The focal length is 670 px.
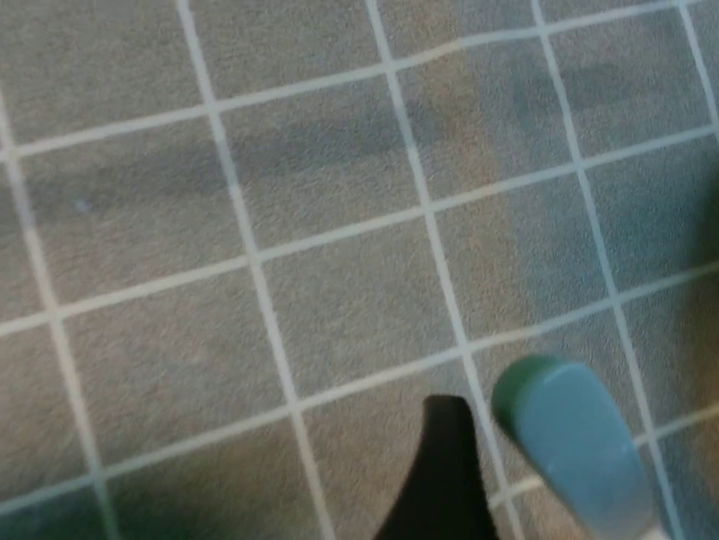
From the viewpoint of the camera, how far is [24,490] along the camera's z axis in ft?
0.487

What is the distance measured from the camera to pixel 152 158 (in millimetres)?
160

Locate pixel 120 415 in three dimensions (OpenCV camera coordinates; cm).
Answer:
(-5.4, 3.3, 15.4)

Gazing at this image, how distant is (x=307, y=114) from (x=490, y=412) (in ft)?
0.289

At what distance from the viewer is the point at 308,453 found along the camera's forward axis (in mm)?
161

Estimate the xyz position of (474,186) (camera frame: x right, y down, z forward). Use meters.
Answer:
(0.030, -0.022, 0.175)

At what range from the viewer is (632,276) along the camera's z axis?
183 millimetres

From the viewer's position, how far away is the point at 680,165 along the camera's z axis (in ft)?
0.618

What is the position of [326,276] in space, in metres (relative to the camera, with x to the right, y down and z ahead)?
(-0.008, 0.002, 0.166)

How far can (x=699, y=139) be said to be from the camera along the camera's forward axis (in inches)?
7.48

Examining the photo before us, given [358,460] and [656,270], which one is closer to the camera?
[358,460]

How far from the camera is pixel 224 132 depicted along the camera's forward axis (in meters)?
0.164

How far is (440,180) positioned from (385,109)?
2.3 centimetres

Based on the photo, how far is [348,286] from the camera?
0.167 m

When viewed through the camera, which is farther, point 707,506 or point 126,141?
point 707,506

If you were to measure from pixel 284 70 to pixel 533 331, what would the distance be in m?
0.092

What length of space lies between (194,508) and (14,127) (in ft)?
0.313

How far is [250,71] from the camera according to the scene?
167 millimetres

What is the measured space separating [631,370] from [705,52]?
9.3 cm

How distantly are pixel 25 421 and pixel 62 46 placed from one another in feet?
0.280

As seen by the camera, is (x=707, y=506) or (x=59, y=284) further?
(x=707, y=506)
